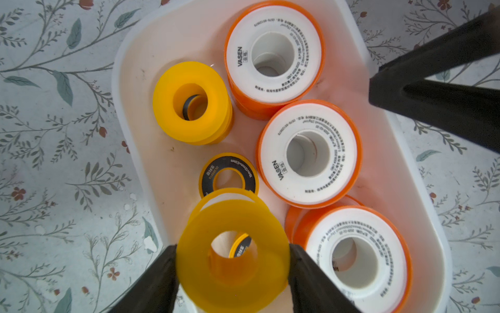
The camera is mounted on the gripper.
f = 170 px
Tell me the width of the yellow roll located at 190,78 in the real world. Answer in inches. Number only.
2.3

